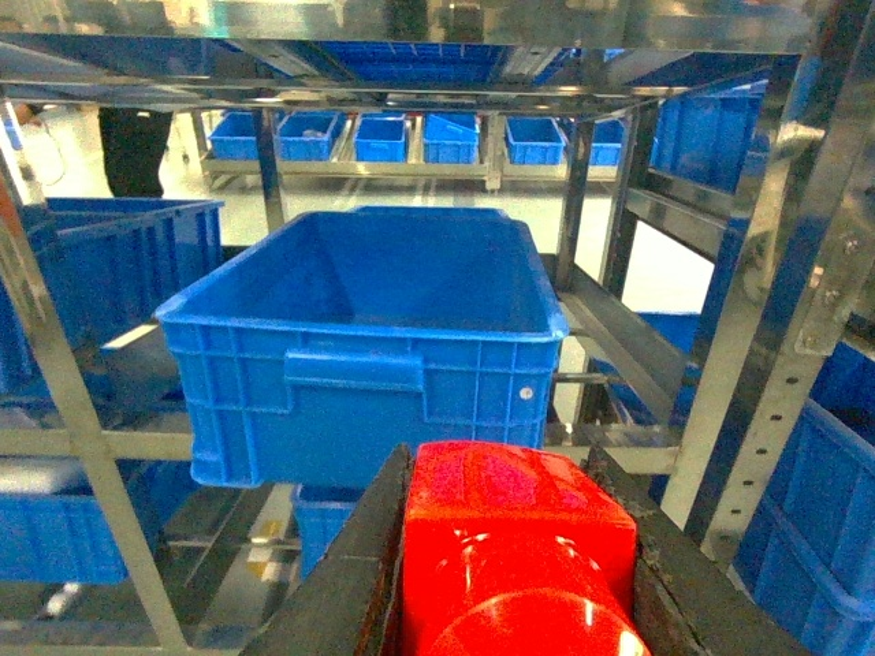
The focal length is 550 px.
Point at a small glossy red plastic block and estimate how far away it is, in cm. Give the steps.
Position in the image: (517, 509)
Endpoints: (405, 548), (635, 548)
Size in the image = 635 − 405 = 230 px
Real size ≈ 3.0 cm
Depth = focal length × real size / size in the image = 550 × 3.0 / 230 = 7.2 cm
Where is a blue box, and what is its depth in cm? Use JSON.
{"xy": [293, 349], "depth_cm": 41.9}
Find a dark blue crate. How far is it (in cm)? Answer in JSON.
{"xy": [317, 506], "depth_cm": 83.3}
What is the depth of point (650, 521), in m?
0.07
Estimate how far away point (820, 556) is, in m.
0.66
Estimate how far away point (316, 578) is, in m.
0.07
